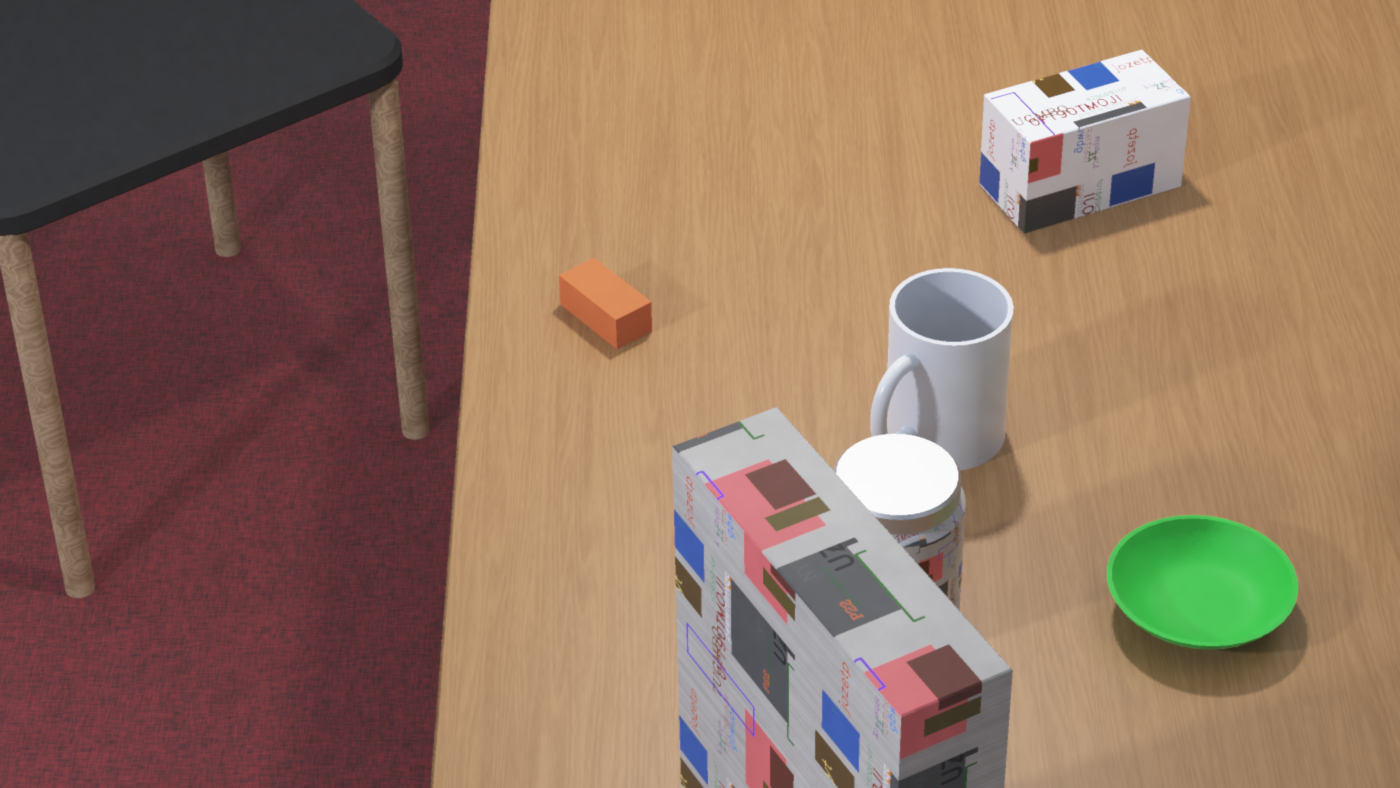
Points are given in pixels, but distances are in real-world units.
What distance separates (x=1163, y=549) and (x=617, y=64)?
24.68 inches

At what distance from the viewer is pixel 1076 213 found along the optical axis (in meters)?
2.090

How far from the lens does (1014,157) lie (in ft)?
6.757

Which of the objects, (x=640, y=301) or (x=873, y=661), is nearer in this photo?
(x=873, y=661)

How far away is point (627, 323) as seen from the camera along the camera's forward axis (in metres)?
1.986

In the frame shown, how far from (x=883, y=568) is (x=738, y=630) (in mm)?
98

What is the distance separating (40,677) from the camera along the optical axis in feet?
9.420

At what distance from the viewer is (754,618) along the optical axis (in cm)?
141.0

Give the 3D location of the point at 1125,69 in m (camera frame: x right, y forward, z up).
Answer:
(0.288, 2.095, 0.220)

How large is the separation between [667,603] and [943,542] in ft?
0.607

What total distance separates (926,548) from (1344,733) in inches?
10.08

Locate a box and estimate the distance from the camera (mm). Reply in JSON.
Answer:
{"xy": [1083, 140], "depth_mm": 2051}

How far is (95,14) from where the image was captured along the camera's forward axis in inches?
113.73

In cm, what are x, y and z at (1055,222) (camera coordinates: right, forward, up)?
(24.0, 208.6, 11.6)

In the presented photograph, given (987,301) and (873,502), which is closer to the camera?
(873,502)

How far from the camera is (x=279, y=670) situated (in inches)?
113.15

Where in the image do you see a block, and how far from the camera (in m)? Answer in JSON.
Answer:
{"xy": [605, 303], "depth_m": 1.990}

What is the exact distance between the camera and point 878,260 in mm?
2060
